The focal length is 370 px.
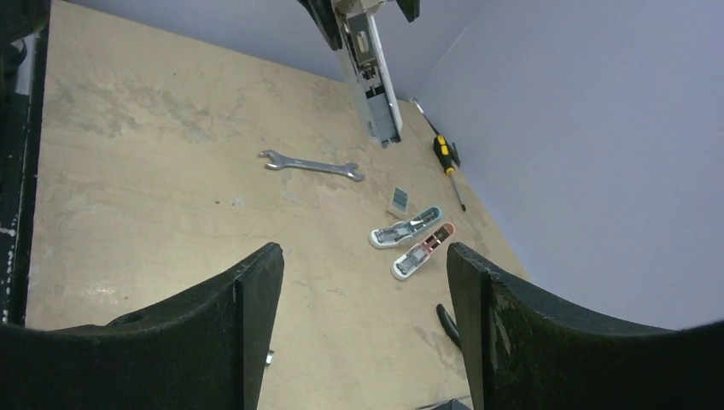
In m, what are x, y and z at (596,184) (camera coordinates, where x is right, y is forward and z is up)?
(0.393, 0.636, 0.045)

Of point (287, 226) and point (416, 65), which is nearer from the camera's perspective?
point (287, 226)

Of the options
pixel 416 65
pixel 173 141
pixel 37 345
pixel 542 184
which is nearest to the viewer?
pixel 37 345

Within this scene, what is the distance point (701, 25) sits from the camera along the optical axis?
0.53 m

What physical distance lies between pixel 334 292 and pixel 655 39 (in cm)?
62.8

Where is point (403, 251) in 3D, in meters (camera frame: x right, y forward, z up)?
(0.050, 0.542, -0.059)

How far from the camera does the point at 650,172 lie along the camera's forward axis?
57.7cm

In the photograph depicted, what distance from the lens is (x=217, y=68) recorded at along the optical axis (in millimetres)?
579

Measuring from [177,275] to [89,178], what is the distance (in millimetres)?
133

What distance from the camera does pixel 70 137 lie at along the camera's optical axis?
0.37 meters

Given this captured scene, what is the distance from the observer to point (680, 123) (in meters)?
0.55

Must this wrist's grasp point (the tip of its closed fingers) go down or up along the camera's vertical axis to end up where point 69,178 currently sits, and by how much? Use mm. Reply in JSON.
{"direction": "up", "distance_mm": 47}

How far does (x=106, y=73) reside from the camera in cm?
45.2

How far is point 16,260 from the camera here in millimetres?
285

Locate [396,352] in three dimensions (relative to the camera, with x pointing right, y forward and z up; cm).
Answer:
(3.2, 42.4, -16.2)

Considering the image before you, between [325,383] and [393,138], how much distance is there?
246mm

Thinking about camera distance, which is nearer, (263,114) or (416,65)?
(263,114)

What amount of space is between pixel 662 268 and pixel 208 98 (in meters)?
0.72

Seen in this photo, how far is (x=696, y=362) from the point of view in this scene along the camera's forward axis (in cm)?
4.1

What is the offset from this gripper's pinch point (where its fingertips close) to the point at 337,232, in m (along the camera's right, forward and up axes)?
(-0.040, 0.345, -0.014)

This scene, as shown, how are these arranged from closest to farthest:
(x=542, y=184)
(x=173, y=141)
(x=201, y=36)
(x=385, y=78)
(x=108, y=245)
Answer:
1. (x=385, y=78)
2. (x=108, y=245)
3. (x=173, y=141)
4. (x=201, y=36)
5. (x=542, y=184)

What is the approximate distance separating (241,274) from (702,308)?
0.68 metres

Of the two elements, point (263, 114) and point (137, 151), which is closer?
point (137, 151)

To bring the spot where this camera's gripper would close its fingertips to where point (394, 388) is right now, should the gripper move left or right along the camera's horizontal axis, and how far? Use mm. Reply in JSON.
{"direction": "right", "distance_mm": 28}

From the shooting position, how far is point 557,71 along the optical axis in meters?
0.69

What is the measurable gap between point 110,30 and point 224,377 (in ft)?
1.97

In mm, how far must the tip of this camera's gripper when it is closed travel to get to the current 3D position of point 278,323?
257
